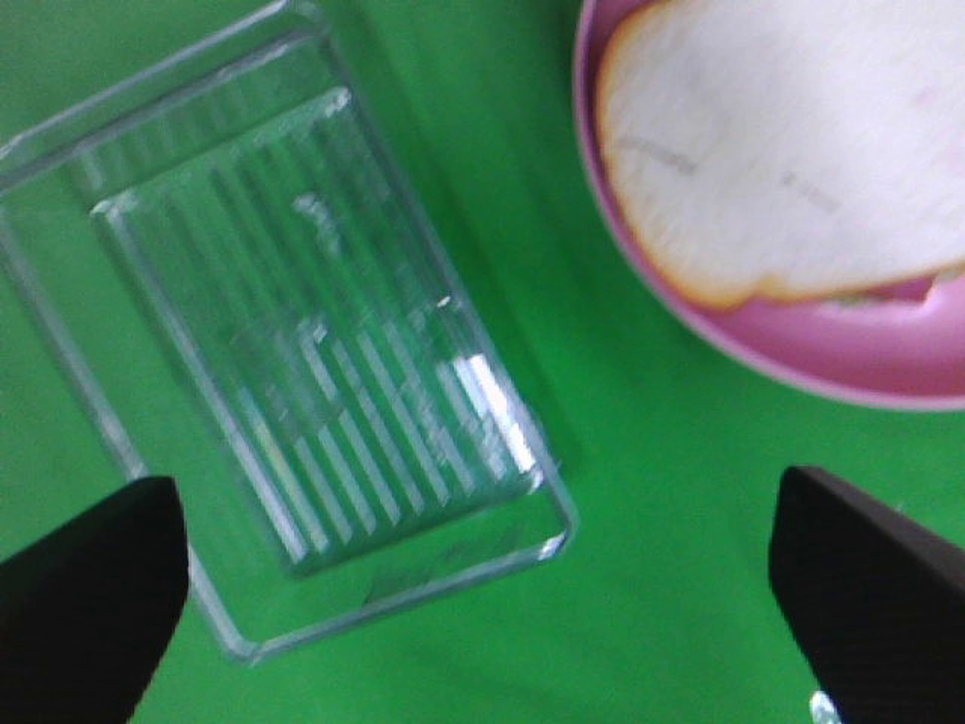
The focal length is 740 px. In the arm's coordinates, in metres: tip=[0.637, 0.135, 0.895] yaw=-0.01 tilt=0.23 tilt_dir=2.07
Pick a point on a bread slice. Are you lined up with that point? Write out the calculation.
Bread slice: at (781, 139)
Spot straight below the gripper: (519, 342)
Error right in the picture: about 0.081 m
Error up in the picture: about 0.073 m
Picture right, in the arm's axes = (cos(yaw), sin(yaw)) = (cos(-0.01), sin(-0.01)) = (1.000, -0.010)
Picture up, in the arm's axes = (-sin(yaw), cos(yaw)) = (0.010, 1.000)
Move = error right * picture right + error up * picture up = 0.081 * (1.000, -0.010) + 0.073 * (0.010, 1.000) = (0.082, 0.072) m
Goal = tip + move = (0.637, 0.135) + (0.082, 0.072) = (0.719, 0.207) m
Length of the move = sqrt(0.082^2 + 0.072^2) = 0.109 m
Lined up (within 0.02 m)? 0.109 >= 0.02, so no
